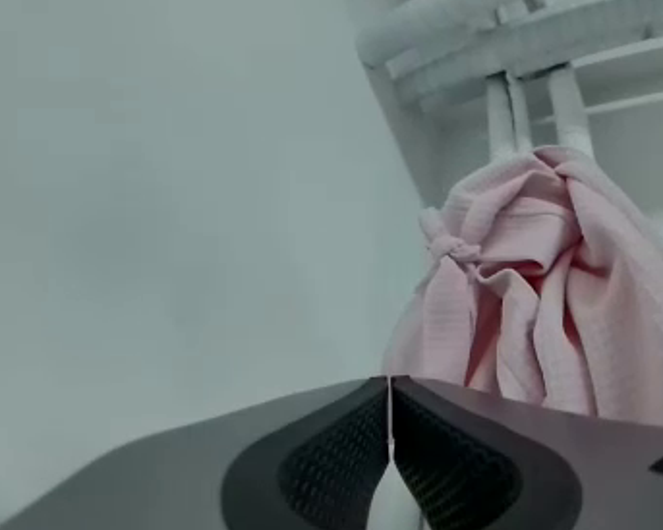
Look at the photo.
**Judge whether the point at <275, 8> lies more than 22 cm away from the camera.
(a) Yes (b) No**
a

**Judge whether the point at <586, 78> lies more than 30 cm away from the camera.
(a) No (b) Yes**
b

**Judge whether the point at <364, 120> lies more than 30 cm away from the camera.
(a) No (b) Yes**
b

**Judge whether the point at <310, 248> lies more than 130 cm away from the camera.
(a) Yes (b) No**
b

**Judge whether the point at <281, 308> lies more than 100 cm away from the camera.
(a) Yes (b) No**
b

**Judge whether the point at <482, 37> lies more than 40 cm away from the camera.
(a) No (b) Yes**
b

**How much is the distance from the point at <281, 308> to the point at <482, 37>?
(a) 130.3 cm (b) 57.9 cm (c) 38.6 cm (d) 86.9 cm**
d

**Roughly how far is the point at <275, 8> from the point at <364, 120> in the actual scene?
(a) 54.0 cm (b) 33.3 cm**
b

